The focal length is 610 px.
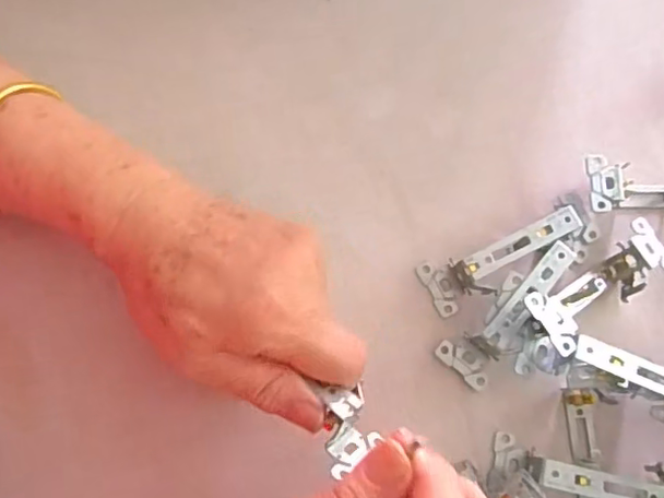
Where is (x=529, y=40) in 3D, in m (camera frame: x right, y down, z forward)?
(0.124, -0.130, 0.398)

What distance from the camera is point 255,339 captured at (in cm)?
25.1

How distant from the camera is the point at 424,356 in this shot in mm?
337

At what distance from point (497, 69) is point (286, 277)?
8.55 inches

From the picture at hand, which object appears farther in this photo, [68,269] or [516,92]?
[516,92]

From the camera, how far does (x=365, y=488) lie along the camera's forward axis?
0.727ft

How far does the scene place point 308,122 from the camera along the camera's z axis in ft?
1.209

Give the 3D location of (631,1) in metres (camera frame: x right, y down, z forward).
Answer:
(0.193, -0.159, 0.411)

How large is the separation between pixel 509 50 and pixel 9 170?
0.298 meters

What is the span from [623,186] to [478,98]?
0.099m

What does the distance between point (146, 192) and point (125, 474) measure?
150mm

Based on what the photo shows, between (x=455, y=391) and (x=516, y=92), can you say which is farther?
(x=516, y=92)

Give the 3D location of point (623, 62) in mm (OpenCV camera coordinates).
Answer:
(182, -116, 397)

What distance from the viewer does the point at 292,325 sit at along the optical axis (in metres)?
0.252

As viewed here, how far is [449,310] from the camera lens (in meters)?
0.344

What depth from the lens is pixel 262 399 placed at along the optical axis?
260 mm

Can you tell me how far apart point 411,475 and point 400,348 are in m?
0.122

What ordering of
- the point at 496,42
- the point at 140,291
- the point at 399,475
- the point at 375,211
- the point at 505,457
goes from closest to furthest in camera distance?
the point at 399,475, the point at 140,291, the point at 505,457, the point at 375,211, the point at 496,42

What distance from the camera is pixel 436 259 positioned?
1.159 feet

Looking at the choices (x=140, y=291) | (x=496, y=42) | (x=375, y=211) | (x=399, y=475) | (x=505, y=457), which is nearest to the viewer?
(x=399, y=475)

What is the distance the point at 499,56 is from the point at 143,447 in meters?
0.314

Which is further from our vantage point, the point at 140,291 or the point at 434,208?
the point at 434,208

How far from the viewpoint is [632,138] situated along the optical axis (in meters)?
0.380
